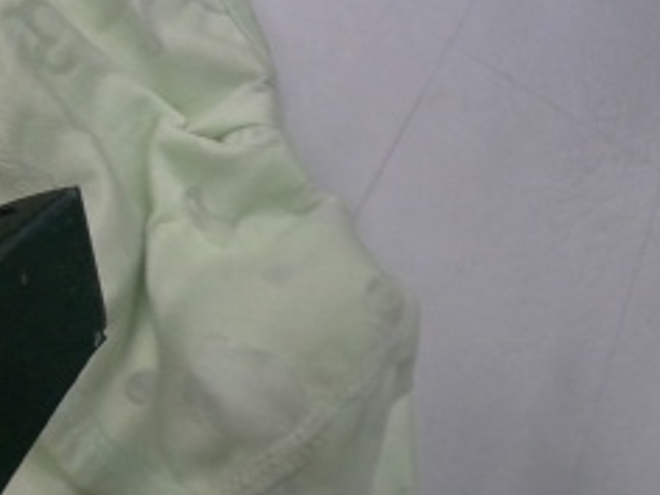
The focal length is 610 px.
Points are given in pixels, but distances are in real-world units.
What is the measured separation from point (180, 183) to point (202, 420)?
6.4cm

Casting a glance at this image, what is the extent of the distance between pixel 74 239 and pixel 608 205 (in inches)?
7.06

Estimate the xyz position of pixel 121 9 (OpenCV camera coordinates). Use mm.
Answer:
(-57, -65, 171)

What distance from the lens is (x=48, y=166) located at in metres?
0.145

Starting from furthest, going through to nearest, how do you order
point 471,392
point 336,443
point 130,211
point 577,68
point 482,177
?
point 577,68 → point 482,177 → point 471,392 → point 130,211 → point 336,443

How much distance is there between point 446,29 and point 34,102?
0.139 meters

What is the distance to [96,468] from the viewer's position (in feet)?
0.429

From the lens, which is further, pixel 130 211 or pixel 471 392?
pixel 471 392

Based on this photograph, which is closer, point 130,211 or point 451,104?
point 130,211

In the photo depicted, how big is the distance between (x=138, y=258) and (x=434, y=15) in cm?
13.9

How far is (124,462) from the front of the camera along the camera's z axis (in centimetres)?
13.3

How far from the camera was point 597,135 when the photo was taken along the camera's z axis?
21.6 centimetres

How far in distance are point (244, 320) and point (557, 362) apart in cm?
10.1

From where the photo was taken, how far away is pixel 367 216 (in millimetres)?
185

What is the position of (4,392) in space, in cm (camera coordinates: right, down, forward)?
(-3.7, 1.6, 6.9)

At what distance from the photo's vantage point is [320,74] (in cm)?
20.0

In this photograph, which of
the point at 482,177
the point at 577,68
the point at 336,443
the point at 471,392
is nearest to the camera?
the point at 336,443

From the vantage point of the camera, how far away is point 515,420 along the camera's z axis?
0.172 m

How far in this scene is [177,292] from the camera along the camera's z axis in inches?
5.79

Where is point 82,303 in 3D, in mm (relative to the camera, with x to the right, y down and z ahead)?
(-35, 8, 86)

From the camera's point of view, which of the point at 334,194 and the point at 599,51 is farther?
the point at 599,51

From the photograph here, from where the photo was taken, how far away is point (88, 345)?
0.087 metres

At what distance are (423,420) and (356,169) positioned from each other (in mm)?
78
